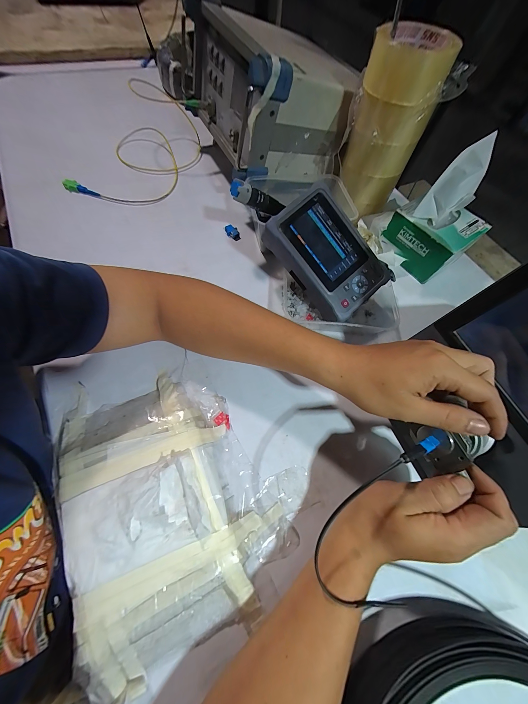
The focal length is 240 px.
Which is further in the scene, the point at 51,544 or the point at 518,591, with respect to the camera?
the point at 518,591

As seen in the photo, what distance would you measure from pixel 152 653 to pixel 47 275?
33.3 cm

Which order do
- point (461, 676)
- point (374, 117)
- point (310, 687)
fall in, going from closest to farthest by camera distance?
point (310, 687) → point (461, 676) → point (374, 117)

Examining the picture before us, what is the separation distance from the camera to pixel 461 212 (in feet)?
1.35

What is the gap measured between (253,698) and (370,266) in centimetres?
43.5

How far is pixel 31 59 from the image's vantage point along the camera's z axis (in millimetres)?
597

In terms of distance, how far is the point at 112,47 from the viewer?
612 millimetres

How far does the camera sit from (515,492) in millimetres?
223

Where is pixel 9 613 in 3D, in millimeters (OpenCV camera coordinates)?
(-217, 223, 207)

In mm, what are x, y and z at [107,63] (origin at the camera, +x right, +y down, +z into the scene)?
(-403, -745, 628)

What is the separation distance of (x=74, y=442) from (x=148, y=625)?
17.9 cm

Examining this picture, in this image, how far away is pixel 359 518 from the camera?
0.737 ft

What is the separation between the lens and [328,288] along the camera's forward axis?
33.6 centimetres

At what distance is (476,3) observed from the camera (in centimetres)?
77.4

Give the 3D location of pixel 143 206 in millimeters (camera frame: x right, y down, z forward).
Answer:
(-224, -270, 451)

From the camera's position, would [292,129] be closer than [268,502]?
No

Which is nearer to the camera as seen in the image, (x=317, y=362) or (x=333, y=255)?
(x=317, y=362)

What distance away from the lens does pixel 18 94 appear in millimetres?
585

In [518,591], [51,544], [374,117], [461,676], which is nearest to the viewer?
[461,676]

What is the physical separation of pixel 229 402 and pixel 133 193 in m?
0.55

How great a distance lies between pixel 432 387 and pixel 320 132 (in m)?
0.45

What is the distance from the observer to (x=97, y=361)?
32.0 centimetres

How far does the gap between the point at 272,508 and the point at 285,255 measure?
32.0 cm
